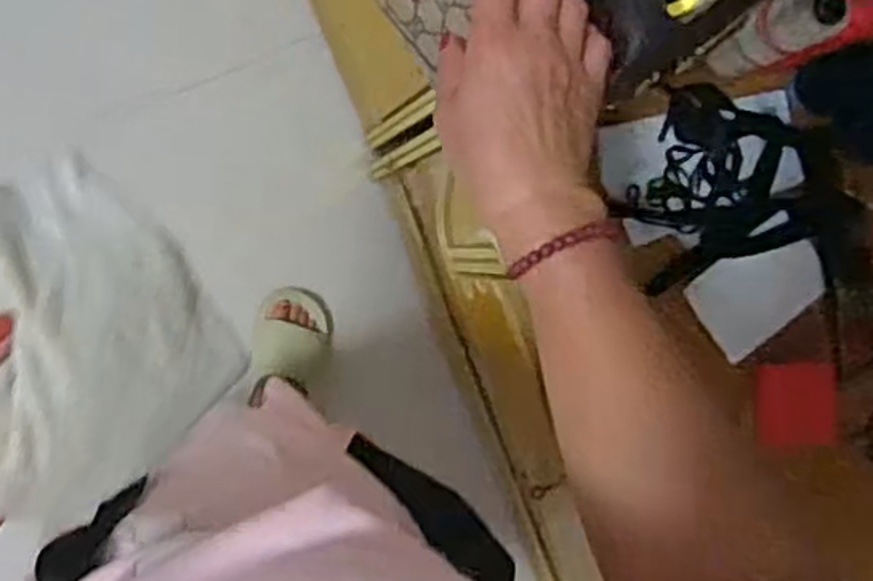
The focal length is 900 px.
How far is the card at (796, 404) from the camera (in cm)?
68.7
